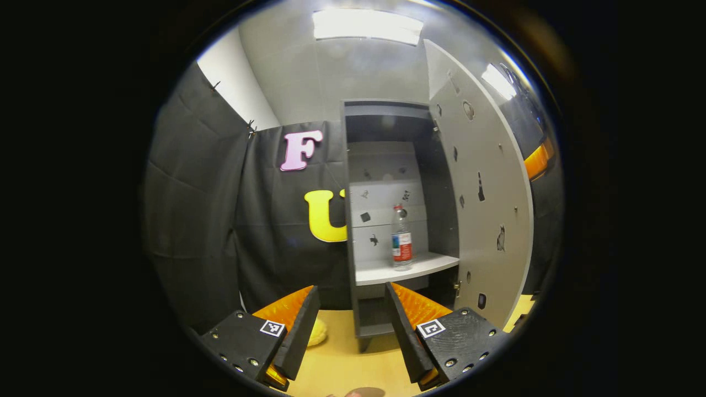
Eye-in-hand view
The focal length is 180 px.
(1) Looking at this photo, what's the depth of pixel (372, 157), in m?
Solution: 0.771 meters.
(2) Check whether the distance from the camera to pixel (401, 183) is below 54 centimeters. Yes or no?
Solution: No.
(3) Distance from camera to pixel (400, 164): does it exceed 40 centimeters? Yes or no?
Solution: Yes.
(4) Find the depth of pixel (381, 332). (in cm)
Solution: 40.8 centimeters.
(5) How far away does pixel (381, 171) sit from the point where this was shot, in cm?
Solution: 76.6 centimeters.
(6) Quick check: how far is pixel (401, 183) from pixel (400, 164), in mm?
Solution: 107 millimeters.
